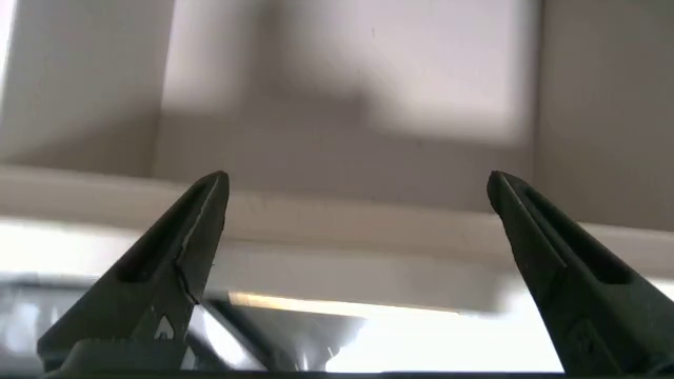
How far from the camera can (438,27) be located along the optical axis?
28.9 cm

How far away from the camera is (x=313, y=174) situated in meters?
0.285

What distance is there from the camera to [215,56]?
0.940 feet

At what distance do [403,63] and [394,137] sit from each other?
0.063m

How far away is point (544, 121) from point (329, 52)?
18.7cm

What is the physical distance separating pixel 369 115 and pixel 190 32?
6.48 inches

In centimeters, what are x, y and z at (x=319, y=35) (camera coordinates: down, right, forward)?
(-12.9, -1.3, 28.8)

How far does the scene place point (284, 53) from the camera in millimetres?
287

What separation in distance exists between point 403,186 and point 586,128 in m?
0.135

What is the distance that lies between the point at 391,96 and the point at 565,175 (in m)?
0.145

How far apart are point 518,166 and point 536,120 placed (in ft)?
0.140

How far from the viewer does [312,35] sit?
28.7 centimetres

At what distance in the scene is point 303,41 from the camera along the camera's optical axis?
28.7 cm

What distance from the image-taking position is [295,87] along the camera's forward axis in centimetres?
28.7

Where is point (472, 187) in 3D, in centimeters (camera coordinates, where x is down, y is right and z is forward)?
(-0.1, 11.5, 28.6)

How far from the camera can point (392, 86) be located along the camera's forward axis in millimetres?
288

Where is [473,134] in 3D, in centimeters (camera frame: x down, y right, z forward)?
(-4.6, 11.7, 28.9)

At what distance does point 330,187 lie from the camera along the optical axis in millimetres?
285
